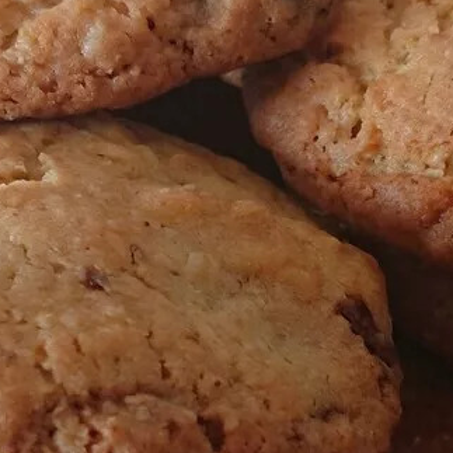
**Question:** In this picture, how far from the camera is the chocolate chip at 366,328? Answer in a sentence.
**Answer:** The camera depth at the chocolate chip at 366,328 is 8.1 in.

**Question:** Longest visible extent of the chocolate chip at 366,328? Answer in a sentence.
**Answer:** Lengthwise, the chocolate chip at 366,328 comes in at around 0.4 in.

